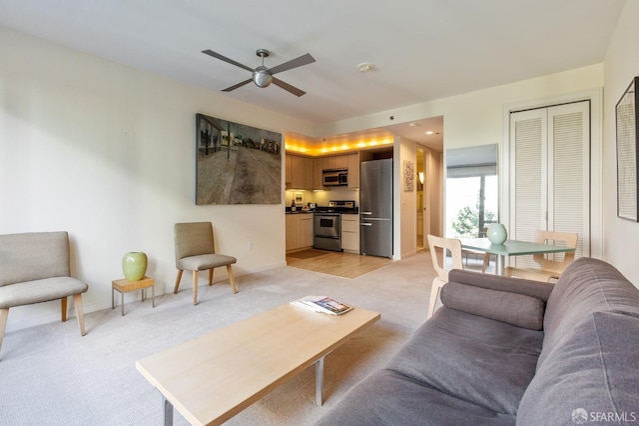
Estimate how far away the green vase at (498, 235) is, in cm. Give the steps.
Endpoints: (497, 223), (497, 245)
True span: about 19.9 cm
Span in pixels = 245 - 223 = 22 px
Focal length: about 290 px
Depth = focal length * true span / span in pixels = 290 * 19.9 / 22 = 262.3 cm
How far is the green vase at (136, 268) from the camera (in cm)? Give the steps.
Endpoints: (134, 251), (134, 281)
True span: about 30.2 cm
Span in pixels = 281 - 251 = 30 px
Depth = focal length * true span / span in pixels = 290 * 30.2 / 30 = 291.9 cm
